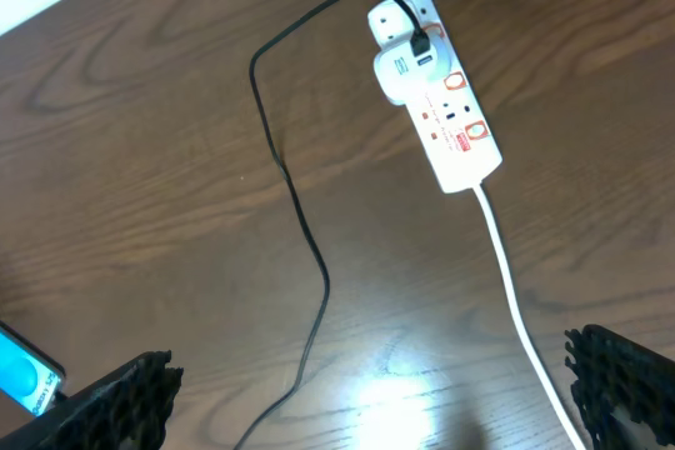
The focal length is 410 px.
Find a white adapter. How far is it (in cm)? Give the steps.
Pixel: (425, 83)
Opposite edges: (406, 105), (467, 76)
Apparent size = sqrt((467 - 406)**2 + (105 - 76)**2) = 68 px
True size ~ 6.6 cm
Depth = focal length * true size / apparent size = 410 * 6.6 / 68 = 39.8 cm
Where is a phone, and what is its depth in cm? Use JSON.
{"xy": [5, 358], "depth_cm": 52.2}
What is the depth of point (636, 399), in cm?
6.7
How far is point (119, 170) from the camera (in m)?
0.50
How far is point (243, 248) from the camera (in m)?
0.47
